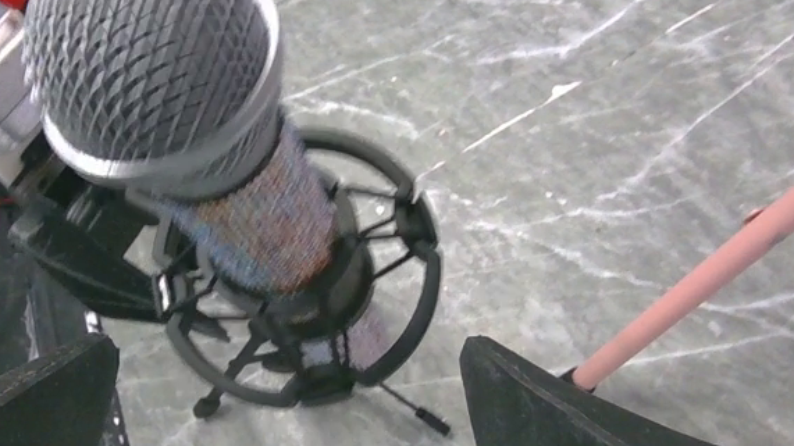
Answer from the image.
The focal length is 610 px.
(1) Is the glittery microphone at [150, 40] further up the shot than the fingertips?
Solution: Yes.
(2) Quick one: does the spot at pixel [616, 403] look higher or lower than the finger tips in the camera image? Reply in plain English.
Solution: The spot at pixel [616, 403] is lower in the camera image.
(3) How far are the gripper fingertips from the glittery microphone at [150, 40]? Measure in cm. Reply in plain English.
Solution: The gap from the gripper tips to the glittery microphone at [150, 40] is around 7.6 cm.
